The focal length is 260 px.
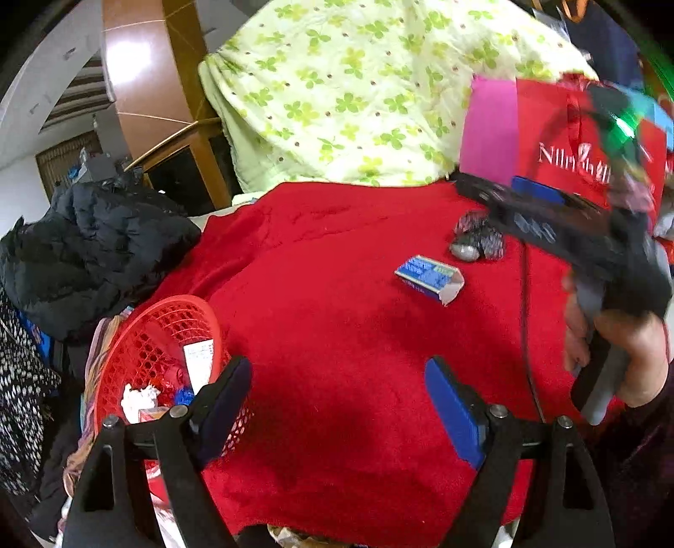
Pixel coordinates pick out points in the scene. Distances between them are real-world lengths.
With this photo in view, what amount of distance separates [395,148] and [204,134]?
2.490 ft

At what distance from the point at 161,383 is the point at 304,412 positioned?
230mm

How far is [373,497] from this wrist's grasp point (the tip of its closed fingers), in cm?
18.4

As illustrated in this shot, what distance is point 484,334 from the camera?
297mm

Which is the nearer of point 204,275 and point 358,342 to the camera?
point 358,342

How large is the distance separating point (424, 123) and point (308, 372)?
39.61 inches

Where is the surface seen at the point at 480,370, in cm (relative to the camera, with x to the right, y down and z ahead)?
(17.3, 9.8, 26.4)

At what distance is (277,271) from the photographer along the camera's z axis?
54.2cm

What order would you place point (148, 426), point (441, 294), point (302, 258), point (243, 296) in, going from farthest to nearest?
point (302, 258) → point (243, 296) → point (441, 294) → point (148, 426)

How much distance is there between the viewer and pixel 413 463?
209 mm

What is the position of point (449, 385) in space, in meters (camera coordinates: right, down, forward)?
(0.044, 0.038, 0.088)

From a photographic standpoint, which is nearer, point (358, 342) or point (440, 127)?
point (358, 342)

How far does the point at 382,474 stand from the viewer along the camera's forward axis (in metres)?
0.209

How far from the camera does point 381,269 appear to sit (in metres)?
0.460

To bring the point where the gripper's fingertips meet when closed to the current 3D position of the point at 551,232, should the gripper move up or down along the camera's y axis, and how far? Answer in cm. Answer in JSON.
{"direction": "up", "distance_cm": 6.3}

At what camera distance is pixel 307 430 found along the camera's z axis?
0.267m

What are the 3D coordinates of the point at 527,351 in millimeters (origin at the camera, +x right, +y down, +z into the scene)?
(240, 79, 252)

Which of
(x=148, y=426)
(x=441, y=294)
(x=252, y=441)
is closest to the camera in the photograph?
(x=148, y=426)

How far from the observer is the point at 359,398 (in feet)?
0.935

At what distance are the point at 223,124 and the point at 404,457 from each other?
1.267 metres

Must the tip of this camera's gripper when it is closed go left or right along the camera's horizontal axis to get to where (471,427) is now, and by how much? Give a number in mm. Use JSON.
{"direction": "right", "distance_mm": 44}

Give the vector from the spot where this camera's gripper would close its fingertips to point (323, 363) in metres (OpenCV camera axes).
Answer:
(-0.016, 0.065, 0.204)

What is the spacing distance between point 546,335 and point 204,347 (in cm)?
44.9

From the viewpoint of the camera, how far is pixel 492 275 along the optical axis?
1.206 feet

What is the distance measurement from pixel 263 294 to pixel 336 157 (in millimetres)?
630

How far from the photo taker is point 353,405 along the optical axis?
11.00 inches
